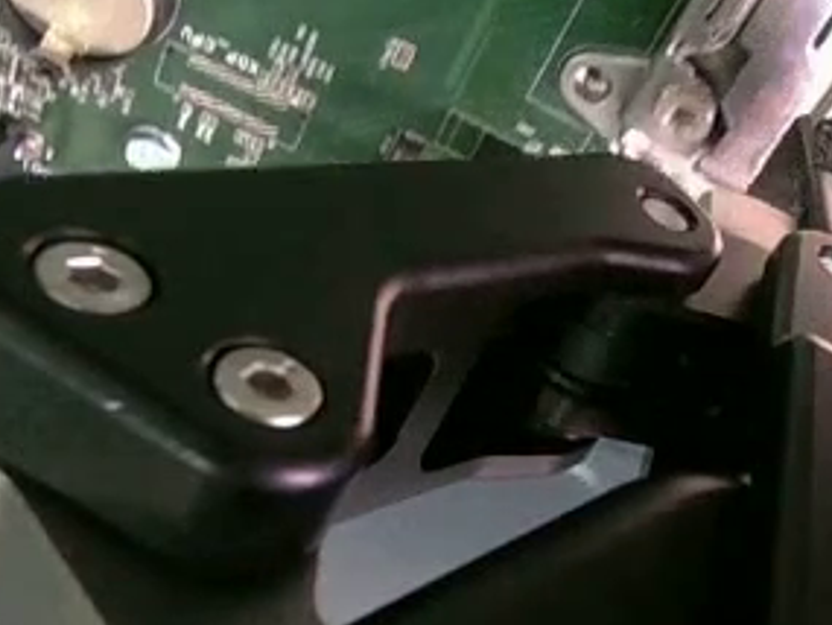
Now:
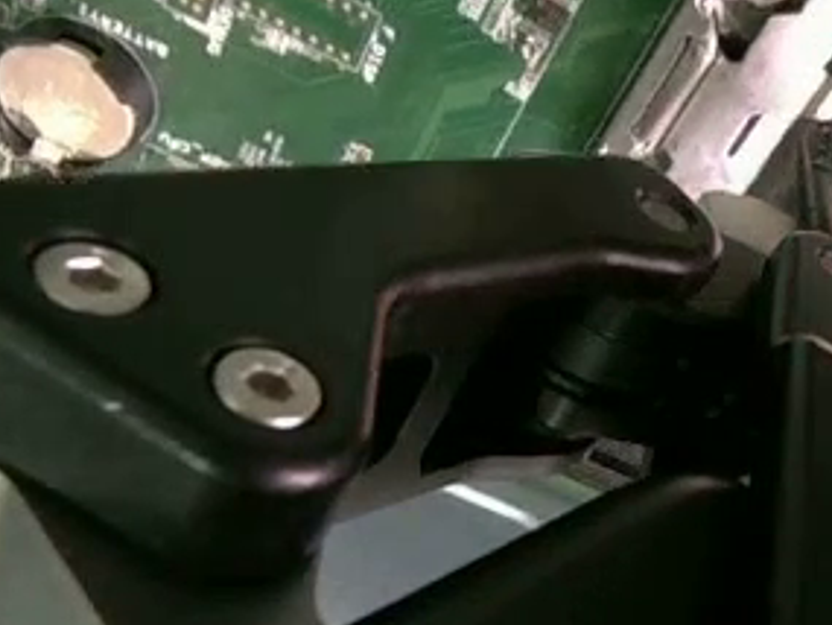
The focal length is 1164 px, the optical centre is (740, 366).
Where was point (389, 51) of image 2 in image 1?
out of view
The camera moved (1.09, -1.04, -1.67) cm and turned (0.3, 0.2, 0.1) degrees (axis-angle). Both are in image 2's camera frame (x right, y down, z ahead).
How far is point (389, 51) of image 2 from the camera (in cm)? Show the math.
Same point in image 1: out of view, so can't triangulate
Depth by eye: about 17.0 cm
